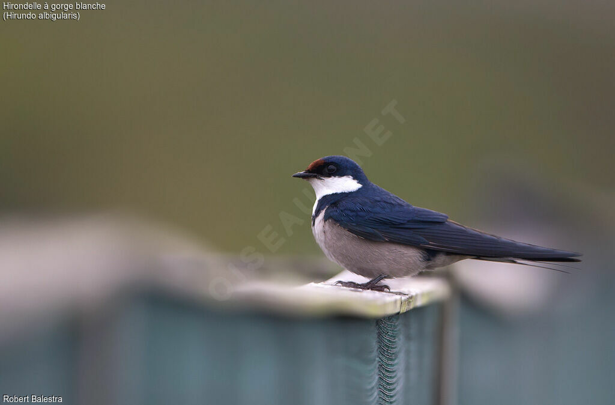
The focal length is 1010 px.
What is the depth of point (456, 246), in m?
0.464
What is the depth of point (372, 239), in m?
0.503
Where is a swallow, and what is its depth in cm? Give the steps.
Position in the image: (396, 229)
Opposite edges: (292, 175), (578, 259)
Span in the image = √((578 − 292)² + (259 − 175)²) = 298 px
Physical span ≈ 14.8 cm
Distance from the camera = focal length × physical span ÷ span in the image = 1010 × 14.8 ÷ 298 = 50.2 cm
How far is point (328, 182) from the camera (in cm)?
53.2
